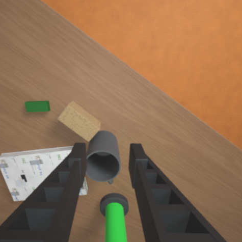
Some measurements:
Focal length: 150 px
measured depth of the book at x=31, y=169 ... 380 millimeters.
camera range to the spot at pixel x=239, y=56 ... 990 millimeters.
depth to the box at x=80, y=121 ... 321 millimeters.
the spot at pixel x=220, y=0 to the mug at x=103, y=161 depth separation ... 500 millimeters.
range to the block at x=37, y=106 ... 336 millimeters.
the spot at pixel x=40, y=180 distance from viewpoint ... 394 millimeters.
deeper object, the spot at pixel x=203, y=148 vs the spot at pixel x=100, y=237 ... The spot at pixel x=100, y=237.
range to the spot at pixel x=76, y=3 ... 808 millimeters.
